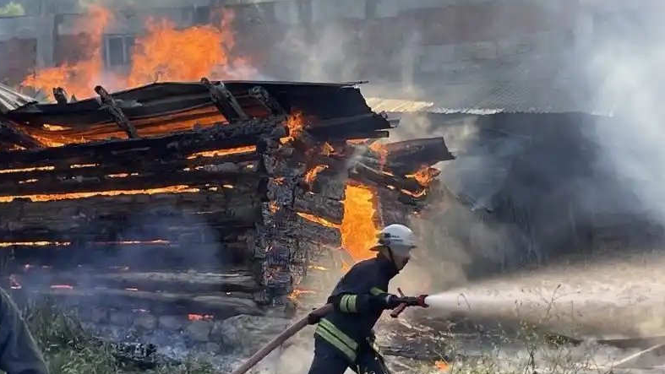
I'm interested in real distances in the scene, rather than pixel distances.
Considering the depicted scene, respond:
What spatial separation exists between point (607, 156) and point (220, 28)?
1311 centimetres

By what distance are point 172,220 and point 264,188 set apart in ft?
4.52

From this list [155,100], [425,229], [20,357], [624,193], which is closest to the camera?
[20,357]

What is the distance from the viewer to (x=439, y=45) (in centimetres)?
2833

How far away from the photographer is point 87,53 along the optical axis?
30248mm

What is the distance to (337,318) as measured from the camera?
7212 mm

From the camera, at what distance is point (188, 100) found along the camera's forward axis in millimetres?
10842

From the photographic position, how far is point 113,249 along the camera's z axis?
478 inches

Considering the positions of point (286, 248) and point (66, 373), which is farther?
point (286, 248)

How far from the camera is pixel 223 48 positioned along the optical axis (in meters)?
28.6

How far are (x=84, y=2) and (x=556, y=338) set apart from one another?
4185cm

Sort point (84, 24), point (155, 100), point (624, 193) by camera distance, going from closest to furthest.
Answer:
point (155, 100) < point (624, 193) < point (84, 24)

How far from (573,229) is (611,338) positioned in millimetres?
8577

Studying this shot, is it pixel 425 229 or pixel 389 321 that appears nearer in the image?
pixel 389 321

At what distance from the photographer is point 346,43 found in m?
28.7

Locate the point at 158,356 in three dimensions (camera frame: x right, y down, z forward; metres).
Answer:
(-1.88, 1.83, 10.23)

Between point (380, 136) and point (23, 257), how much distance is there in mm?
5019

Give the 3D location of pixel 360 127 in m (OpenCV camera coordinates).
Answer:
(0.33, -0.72, 11.51)

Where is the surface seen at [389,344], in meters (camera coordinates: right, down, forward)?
(0.67, 1.83, 11.19)

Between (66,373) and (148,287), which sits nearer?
(66,373)

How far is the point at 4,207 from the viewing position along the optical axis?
12.5m

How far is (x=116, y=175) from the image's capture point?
12.0 meters

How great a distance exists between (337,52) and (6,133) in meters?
17.7
